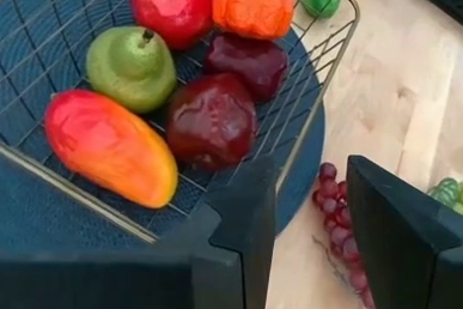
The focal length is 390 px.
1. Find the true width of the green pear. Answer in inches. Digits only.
3.1
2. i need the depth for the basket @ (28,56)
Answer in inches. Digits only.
13.5
